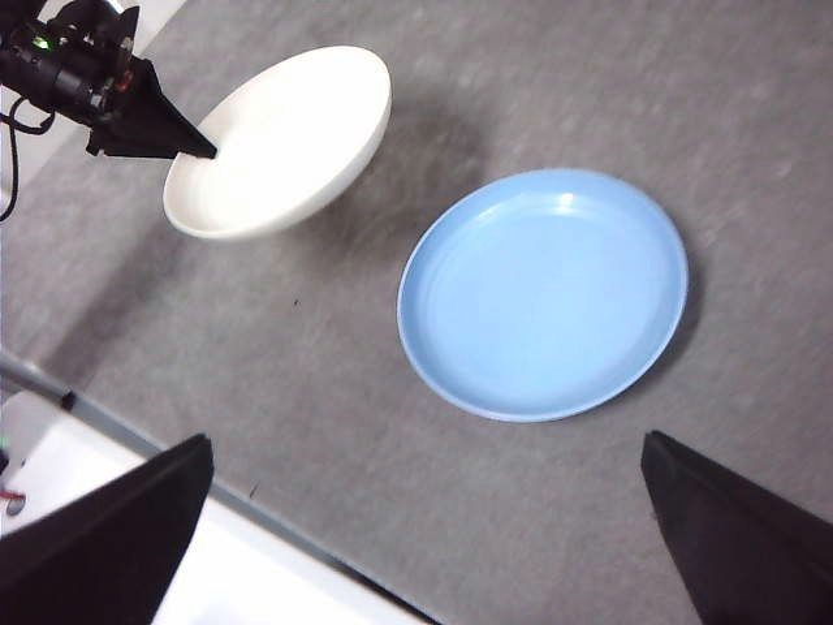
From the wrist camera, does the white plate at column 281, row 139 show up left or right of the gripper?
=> left
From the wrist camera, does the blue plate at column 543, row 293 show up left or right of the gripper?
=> right
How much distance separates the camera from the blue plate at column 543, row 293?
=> 42.3 cm
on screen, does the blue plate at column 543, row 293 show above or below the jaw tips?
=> above
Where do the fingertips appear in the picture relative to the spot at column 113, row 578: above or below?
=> above
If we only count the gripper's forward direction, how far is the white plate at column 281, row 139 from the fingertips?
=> 39.3 cm
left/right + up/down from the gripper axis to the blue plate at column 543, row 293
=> right 8.4 cm and down 6.9 cm
